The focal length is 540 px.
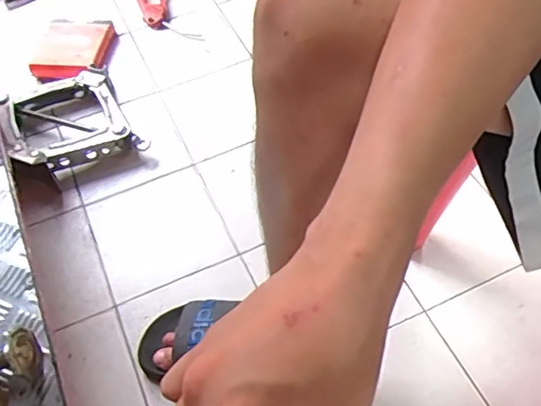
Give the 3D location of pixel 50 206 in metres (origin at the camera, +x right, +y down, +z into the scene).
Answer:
(-0.347, 0.005, 0.851)

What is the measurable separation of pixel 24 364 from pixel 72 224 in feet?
1.17

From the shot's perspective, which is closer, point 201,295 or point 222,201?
point 201,295

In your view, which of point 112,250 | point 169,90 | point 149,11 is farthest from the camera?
point 149,11

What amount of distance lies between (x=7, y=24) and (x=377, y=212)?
106.7 centimetres

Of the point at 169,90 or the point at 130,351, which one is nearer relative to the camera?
the point at 130,351

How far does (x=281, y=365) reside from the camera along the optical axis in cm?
22.7

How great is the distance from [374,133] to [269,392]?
129 millimetres

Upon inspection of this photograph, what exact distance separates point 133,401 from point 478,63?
0.60 meters

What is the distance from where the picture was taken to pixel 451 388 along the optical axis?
699mm

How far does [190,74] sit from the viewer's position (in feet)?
3.35

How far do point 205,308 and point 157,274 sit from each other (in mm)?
127

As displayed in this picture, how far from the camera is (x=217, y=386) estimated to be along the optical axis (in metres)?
0.23

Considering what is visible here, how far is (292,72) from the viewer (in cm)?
36.6

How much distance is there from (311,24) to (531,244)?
8.71 inches

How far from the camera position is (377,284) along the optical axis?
0.779ft

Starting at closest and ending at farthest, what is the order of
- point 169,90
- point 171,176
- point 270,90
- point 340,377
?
point 340,377 → point 270,90 → point 171,176 → point 169,90

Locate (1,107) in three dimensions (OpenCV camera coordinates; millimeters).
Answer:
(-454, -161, 911)

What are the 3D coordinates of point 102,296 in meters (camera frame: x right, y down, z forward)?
(-0.243, 0.136, 0.780)

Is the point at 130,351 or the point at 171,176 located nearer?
the point at 130,351

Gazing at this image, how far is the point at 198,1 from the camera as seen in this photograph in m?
1.14

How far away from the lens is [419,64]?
266 mm

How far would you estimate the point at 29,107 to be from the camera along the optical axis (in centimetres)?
95.1
